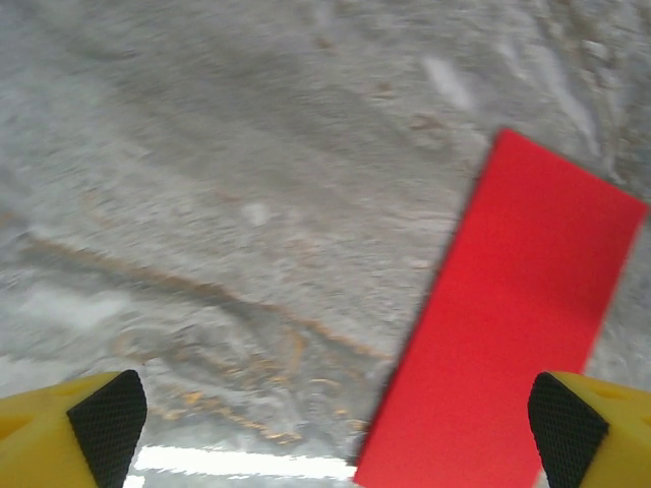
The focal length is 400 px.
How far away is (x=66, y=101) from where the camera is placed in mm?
154

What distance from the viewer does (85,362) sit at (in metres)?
0.16

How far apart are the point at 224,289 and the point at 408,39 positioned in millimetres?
145

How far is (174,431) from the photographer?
6.79 inches

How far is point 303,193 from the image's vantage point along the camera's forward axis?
0.594 feet

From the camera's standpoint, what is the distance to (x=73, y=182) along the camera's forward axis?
15.6 centimetres

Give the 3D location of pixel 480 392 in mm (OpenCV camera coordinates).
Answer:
(80, 79, 212)

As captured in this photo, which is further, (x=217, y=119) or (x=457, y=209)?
(x=457, y=209)

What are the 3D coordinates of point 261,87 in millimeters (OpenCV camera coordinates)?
(-30, -68, 173)

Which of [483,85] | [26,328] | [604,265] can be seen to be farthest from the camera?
[604,265]

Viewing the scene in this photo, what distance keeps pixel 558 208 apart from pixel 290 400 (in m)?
0.17

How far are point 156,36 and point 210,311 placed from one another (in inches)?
4.58

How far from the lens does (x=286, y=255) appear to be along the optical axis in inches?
7.11

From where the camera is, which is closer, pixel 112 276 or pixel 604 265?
pixel 112 276

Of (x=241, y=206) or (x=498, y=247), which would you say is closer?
(x=241, y=206)

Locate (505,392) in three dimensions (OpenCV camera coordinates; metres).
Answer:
(0.095, 0.081, 0.216)

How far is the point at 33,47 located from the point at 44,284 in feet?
0.30

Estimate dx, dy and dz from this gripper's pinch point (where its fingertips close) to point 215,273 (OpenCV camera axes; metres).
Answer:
(-0.051, -0.022, 0.080)

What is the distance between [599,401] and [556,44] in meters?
0.21

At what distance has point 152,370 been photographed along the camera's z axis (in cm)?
16.8

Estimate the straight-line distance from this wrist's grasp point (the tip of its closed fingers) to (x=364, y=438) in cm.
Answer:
12.1

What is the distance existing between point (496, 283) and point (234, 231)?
0.14 metres

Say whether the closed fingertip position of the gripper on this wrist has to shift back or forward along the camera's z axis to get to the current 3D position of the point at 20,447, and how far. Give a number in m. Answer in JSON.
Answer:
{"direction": "back", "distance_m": 0.033}

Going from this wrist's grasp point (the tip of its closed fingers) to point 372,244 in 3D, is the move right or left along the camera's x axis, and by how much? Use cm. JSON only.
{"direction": "right", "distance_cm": 1.9}

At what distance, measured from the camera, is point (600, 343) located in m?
0.23

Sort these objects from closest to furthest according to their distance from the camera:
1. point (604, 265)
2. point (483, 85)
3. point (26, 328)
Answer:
point (26, 328)
point (483, 85)
point (604, 265)

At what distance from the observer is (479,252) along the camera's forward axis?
0.677 feet
